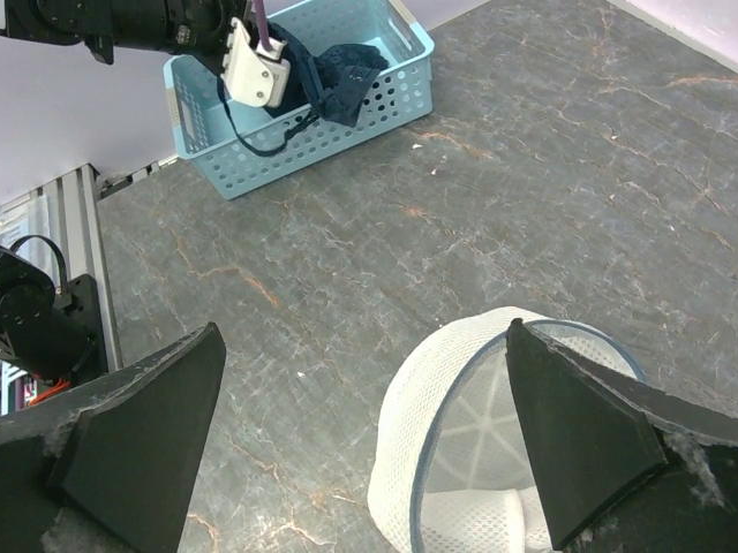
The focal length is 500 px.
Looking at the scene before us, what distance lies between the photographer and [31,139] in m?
0.648

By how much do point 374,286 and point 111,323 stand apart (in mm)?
287

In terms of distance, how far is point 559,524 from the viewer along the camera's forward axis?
0.358ft

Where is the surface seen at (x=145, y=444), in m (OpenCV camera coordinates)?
(-0.044, 0.033, 0.097)

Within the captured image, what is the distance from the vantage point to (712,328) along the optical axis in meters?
0.385

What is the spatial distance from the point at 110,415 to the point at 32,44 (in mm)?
667

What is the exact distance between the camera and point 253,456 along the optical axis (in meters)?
0.415

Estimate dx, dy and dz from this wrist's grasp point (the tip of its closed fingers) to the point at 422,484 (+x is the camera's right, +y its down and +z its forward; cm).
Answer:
(3.1, 9.6, 12.1)

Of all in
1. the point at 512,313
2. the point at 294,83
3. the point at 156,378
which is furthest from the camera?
the point at 294,83

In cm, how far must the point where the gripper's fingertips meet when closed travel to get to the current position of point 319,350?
31.1

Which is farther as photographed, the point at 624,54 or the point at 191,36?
the point at 624,54

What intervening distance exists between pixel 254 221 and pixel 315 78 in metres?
0.168

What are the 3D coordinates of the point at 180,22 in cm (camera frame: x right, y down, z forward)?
(-16.6, -22.4, 43.8)

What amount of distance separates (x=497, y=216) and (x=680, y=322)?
0.598 ft

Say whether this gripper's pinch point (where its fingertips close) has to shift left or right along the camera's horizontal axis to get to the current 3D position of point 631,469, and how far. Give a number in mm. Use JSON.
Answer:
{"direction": "right", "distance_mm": 44}

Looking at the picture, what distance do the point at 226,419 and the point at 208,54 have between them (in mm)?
339

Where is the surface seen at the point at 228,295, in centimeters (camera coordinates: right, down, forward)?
(-14.4, 2.0, 51.4)

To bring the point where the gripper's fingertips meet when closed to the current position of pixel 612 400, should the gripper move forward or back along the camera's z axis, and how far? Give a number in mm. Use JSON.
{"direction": "back", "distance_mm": 62}

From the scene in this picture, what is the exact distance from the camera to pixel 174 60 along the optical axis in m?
0.632

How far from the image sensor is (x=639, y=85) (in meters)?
0.538

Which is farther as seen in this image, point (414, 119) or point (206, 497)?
point (414, 119)

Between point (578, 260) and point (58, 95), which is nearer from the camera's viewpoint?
point (578, 260)

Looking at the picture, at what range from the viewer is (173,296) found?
1.737ft

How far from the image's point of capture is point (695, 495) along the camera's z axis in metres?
0.063

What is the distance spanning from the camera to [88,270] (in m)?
0.580

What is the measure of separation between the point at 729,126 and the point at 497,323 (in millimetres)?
372

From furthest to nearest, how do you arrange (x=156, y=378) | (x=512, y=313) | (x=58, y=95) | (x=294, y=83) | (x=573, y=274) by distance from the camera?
(x=58, y=95)
(x=294, y=83)
(x=573, y=274)
(x=512, y=313)
(x=156, y=378)
